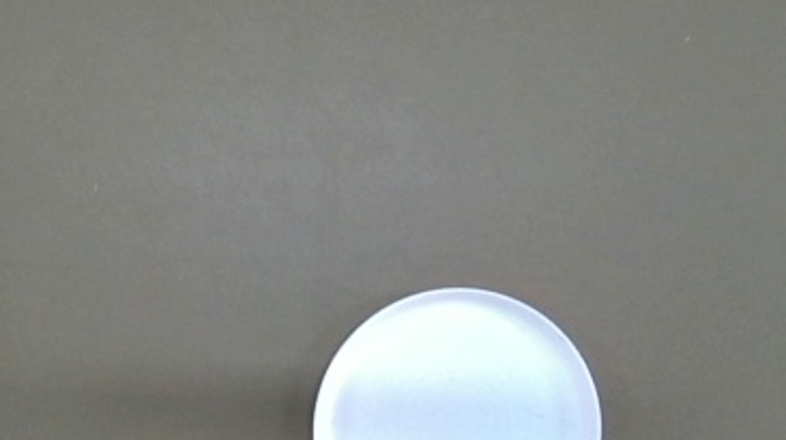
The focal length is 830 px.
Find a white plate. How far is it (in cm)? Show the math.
Position in the image: (456, 408)
Endpoints: (314, 430), (600, 430)
Span in the image = 600 - 314 = 286 px
Real span: about 18.6 cm
Distance from the camera = focal length * real span / span in the image = 830 * 18.6 / 286 = 54.0 cm
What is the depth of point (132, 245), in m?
0.550
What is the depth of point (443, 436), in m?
0.550
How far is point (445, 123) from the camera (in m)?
0.542
